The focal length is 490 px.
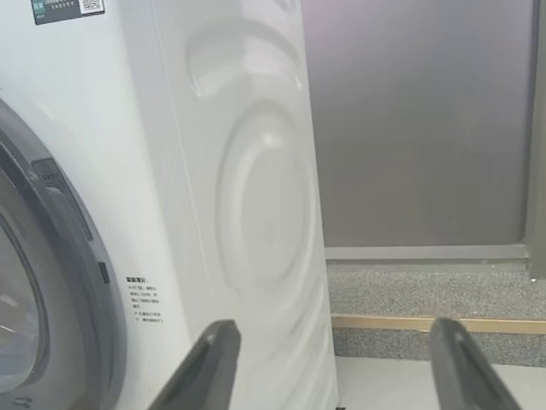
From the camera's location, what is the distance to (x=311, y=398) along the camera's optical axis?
2.589ft

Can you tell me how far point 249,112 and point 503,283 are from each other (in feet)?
2.85

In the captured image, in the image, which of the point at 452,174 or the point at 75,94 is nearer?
the point at 75,94

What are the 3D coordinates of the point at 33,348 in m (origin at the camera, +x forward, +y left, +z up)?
(0.589, 0.278, -0.168)

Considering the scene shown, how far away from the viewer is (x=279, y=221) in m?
0.68

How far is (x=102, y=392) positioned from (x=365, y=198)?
972 millimetres

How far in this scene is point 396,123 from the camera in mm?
1257

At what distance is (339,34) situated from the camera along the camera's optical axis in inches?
48.99

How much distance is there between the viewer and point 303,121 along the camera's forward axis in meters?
0.76

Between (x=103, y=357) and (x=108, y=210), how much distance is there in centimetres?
13.9

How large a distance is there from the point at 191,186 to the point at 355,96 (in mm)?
877

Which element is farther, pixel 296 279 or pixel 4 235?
pixel 296 279

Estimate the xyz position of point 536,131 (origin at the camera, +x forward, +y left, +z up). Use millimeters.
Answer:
(1122, -629, 178)

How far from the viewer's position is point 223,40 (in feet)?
1.80

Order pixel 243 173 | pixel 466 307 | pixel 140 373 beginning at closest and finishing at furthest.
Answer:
pixel 140 373, pixel 243 173, pixel 466 307

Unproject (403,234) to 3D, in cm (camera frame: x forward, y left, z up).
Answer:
(132.7, -36.2, -8.0)

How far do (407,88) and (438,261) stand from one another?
0.45 m

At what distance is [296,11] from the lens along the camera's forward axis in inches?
28.98

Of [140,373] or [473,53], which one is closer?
[140,373]

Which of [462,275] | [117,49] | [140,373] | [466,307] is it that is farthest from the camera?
[462,275]

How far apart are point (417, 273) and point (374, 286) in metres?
0.13

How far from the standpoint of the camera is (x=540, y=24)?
1082mm

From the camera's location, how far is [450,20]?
3.791ft
